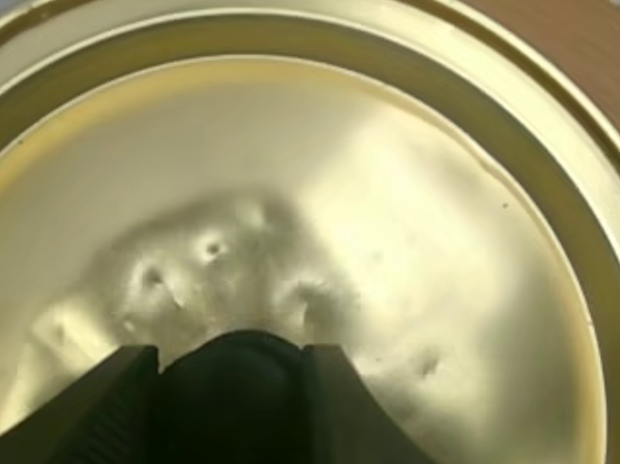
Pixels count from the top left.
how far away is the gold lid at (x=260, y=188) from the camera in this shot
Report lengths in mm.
149 millimeters.
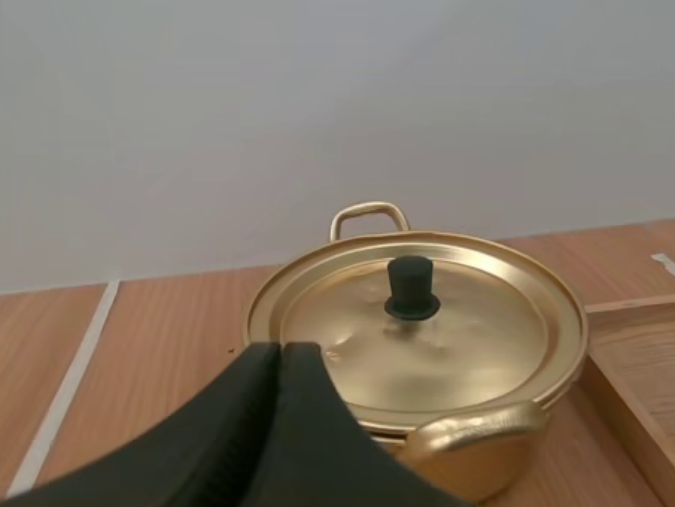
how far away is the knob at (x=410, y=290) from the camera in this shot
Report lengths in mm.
281 millimeters.
